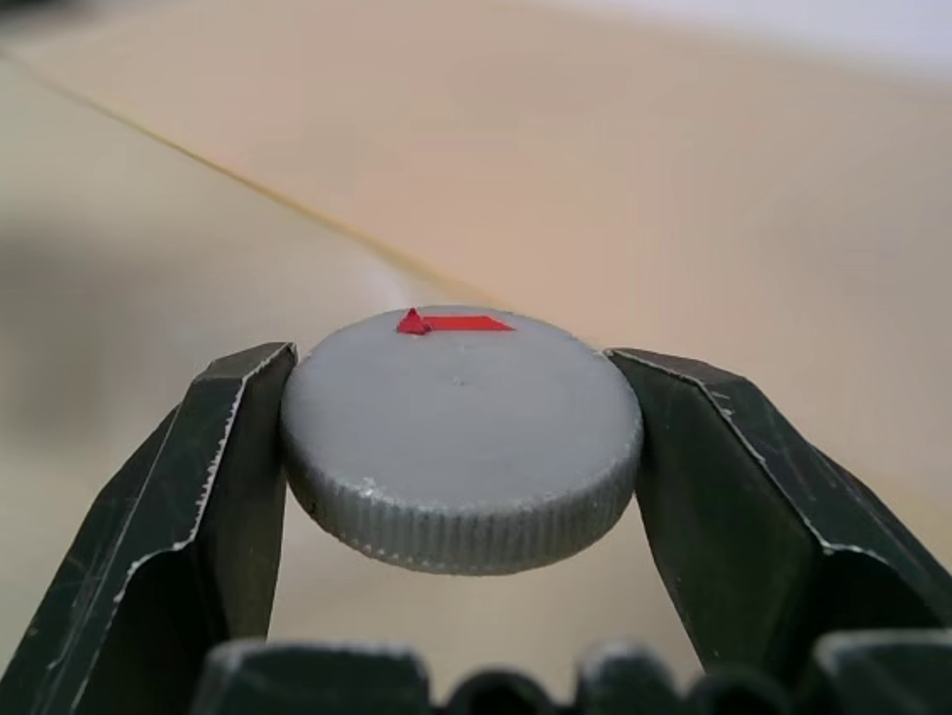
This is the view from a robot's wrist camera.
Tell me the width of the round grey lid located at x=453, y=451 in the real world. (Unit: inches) 1.7 in
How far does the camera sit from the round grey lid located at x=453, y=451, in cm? 7.8 cm
